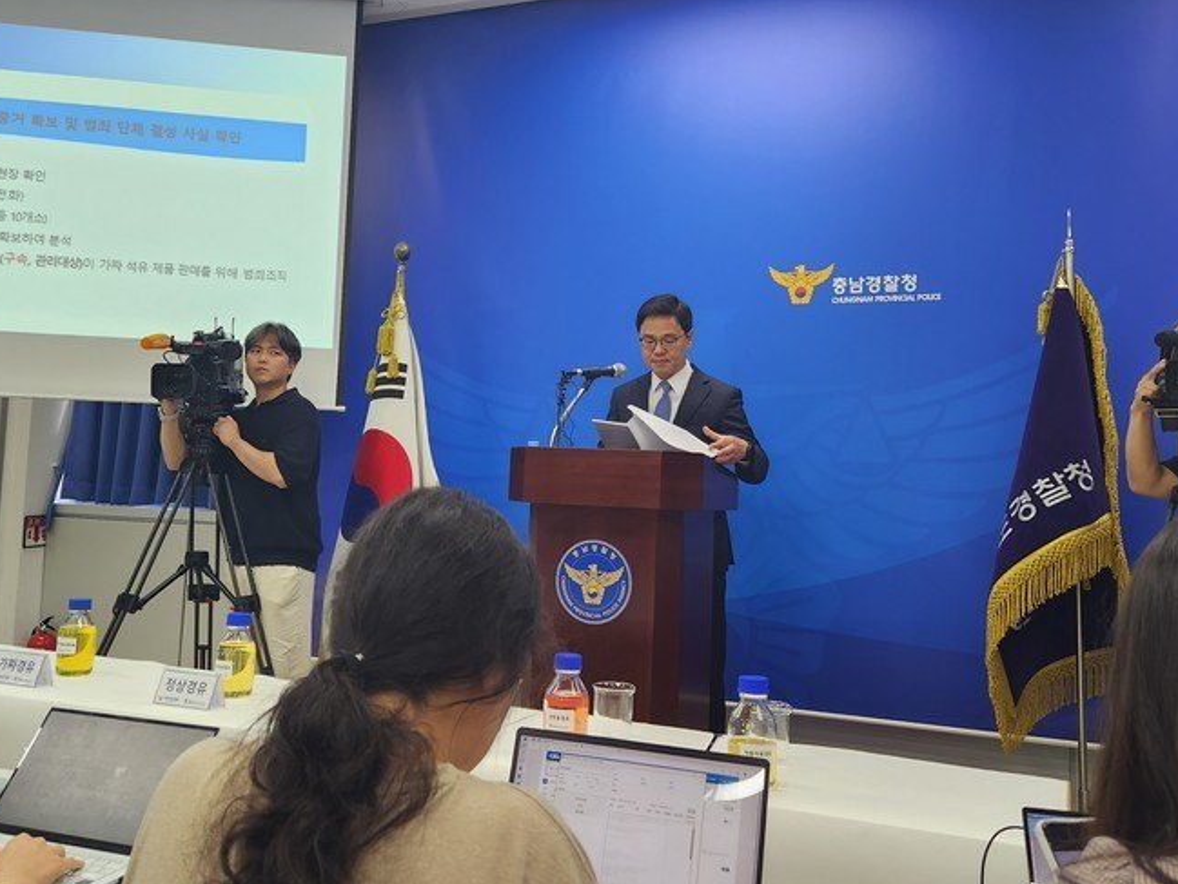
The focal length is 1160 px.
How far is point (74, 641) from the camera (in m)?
2.794
